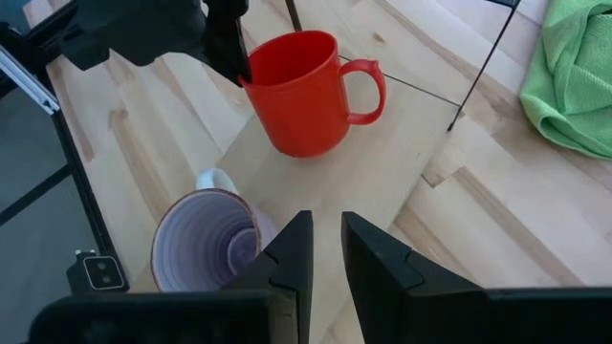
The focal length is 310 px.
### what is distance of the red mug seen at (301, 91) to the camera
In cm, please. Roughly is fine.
24 cm or so.

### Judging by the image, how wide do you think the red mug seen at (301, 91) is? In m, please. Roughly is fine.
0.10 m

